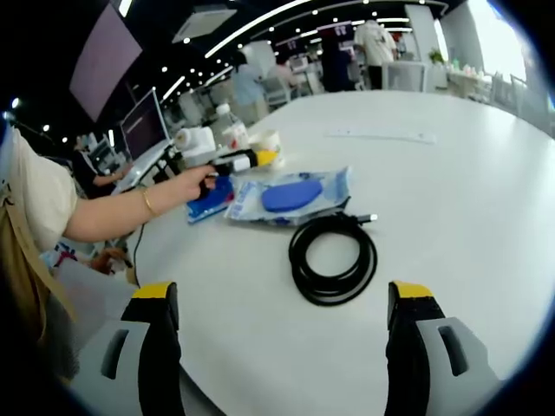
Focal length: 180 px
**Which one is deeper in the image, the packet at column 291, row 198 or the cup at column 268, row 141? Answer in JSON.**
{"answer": "cup"}

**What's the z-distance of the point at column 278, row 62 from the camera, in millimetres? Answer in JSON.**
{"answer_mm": 2439}

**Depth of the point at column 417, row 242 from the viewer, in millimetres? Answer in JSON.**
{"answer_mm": 175}

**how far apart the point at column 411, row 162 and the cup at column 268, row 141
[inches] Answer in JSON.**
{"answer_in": 11.4}

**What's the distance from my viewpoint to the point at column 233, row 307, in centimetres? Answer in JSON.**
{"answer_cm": 20.0}

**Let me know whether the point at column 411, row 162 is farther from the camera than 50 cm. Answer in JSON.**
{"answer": false}

